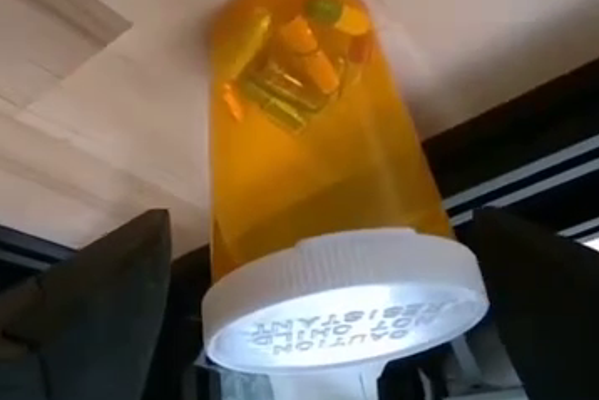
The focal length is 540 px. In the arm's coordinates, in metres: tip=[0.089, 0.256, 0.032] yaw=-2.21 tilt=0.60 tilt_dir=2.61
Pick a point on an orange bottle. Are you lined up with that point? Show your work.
Orange bottle: pixel (317, 153)
Spot straight below the gripper: (332, 226)
Offset right in the picture ~ -0.004 m
Offset up in the picture ~ 0.024 m
Picture right, in the arm's axes = (cos(yaw), sin(yaw)) = (cos(-2.21), sin(-2.21)) = (-0.597, -0.803)
Picture up, in the arm's axes = (-sin(yaw), cos(yaw)) = (0.803, -0.597)
Move = offset right * picture right + offset up * picture up = -0.004 * (-0.597, -0.803) + 0.024 * (0.803, -0.597) = (0.022, -0.011) m
New position = tip + move = (0.089, 0.256) + (0.022, -0.011) = (0.111, 0.245) m
Length of the move = sqrt(0.022**2 + (-0.011)**2) = 0.025 m
Lined up (within 0.02 m)? 0.025 >= 0.02, so no
